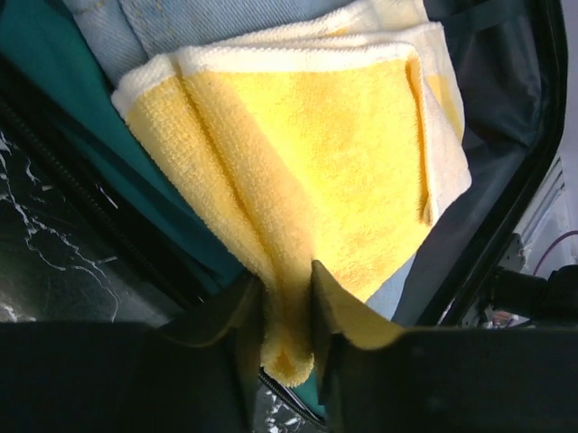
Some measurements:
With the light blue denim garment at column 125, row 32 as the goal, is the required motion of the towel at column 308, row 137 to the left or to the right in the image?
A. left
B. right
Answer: A.
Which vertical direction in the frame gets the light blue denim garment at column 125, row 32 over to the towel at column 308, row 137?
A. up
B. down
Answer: B.
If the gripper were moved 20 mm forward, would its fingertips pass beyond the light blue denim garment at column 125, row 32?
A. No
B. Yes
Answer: A.
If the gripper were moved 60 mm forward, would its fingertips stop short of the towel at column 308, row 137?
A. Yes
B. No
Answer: B.
